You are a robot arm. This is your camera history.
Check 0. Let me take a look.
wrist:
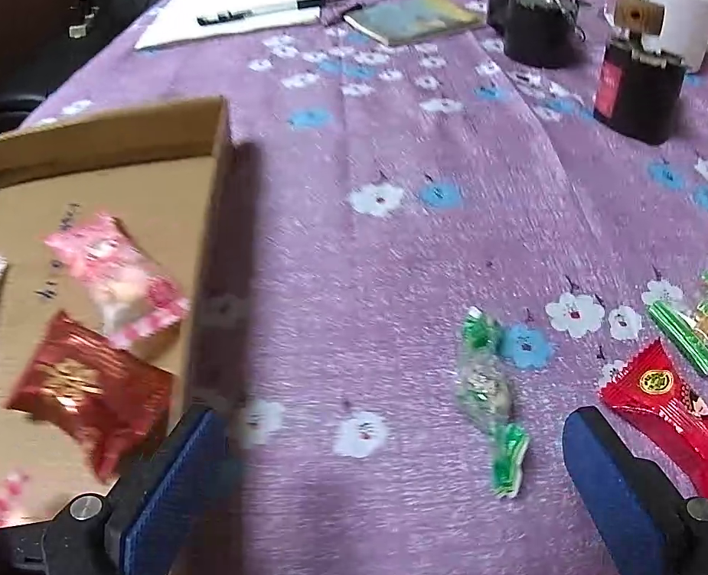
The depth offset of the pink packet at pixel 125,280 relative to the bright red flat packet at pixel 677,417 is 4.8 centimetres.
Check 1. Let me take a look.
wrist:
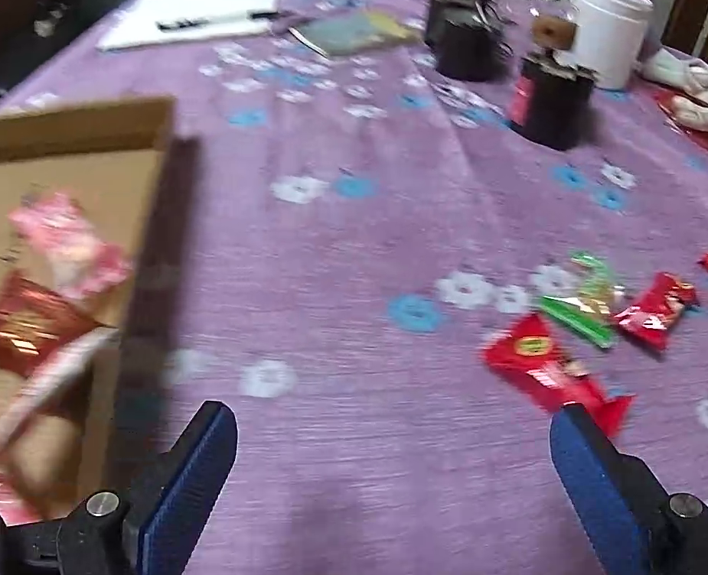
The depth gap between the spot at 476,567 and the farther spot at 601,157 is 16.7 centimetres.
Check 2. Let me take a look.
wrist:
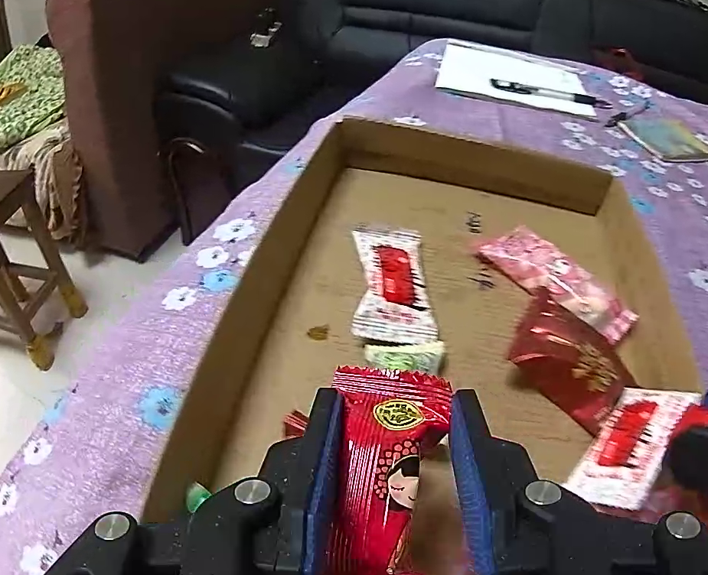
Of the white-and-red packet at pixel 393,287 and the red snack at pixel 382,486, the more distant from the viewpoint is the white-and-red packet.
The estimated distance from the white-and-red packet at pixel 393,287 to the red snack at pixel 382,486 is 13.3 centimetres.
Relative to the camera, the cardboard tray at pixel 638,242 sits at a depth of 24.6 centimetres.
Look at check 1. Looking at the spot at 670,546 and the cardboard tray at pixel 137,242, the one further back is the cardboard tray at pixel 137,242.
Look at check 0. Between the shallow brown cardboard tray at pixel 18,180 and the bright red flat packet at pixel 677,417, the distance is 38.9 centimetres.
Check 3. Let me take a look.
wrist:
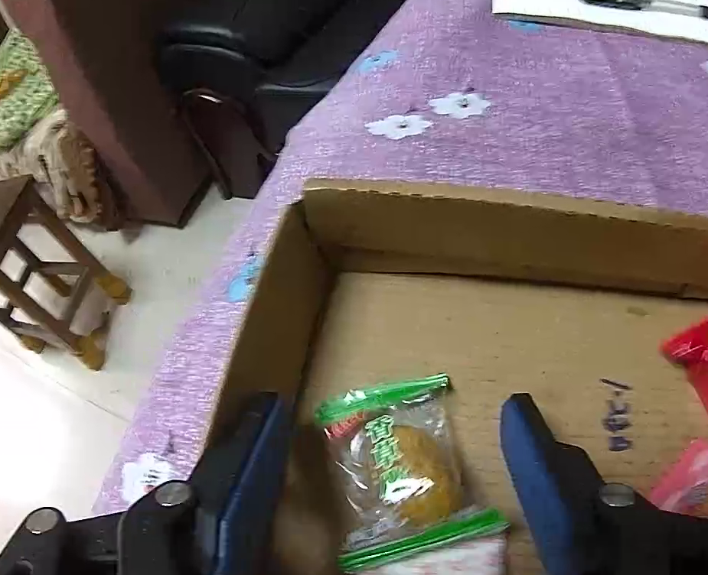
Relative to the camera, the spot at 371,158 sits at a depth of 19.2 centimetres.
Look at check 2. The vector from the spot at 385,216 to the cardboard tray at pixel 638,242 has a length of 16.0 centimetres.
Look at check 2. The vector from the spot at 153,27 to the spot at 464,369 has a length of 126.2 centimetres.
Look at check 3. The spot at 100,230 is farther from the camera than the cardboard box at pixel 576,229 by 129.2 centimetres.
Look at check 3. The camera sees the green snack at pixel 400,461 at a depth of 11.4 centimetres.
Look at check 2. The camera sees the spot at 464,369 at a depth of 21.1 centimetres.
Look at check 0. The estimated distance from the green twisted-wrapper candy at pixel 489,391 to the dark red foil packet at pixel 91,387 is 14.4 centimetres.
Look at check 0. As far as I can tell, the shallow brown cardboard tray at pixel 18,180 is 25.8 centimetres from the camera.
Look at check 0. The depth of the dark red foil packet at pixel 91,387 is 14.9 centimetres.
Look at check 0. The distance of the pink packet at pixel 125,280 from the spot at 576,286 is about 19.8 centimetres.
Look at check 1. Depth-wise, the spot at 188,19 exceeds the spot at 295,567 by 30.1 centimetres.
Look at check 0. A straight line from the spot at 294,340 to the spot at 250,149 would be 13.5 centimetres long.
